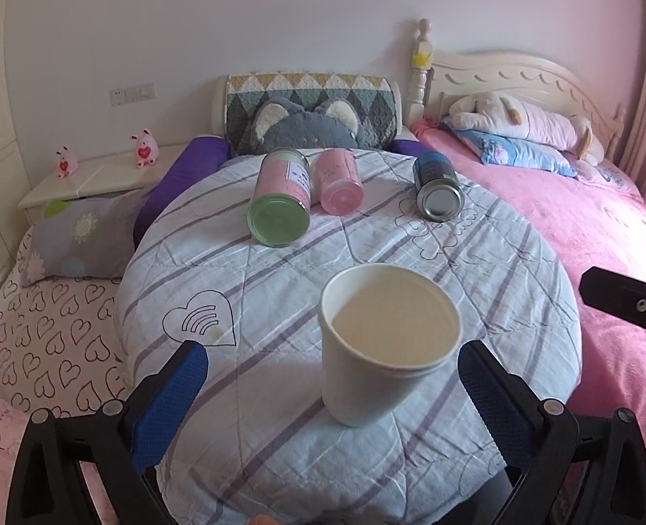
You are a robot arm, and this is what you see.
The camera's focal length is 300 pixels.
Question: Estimate the extra distance from the camera to the nightstand located at column 92, row 178 compared with the striped quilt located at column 510, row 247. Answer in mm. No need to be exact.
Answer: ~681mm

Question: Of the two, the pink cup located at column 340, row 176 and the pink-labelled green-ended jar located at column 281, row 205, which is closest to the camera?
Answer: The pink-labelled green-ended jar

Question: depth from camera for the blue can located at column 437, row 188
Answer in mm. No need to be exact.
Answer: ~350mm

Question: What's the depth to point column 194, row 491? Answer in mm. No need to be exact.
Answer: ~182mm

Question: Checking: how far is point column 426, row 103 from my camera right now? Answer in mm. No need to be exact.
Answer: ~1192mm

Question: From where this photo was taken, how far away is point column 163, row 441? Answer in mm. No need to be exact.
Answer: ~70mm

Question: depth from camera for point column 452, row 102
Answer in mm. No need to be exact.
Answer: ~1186mm

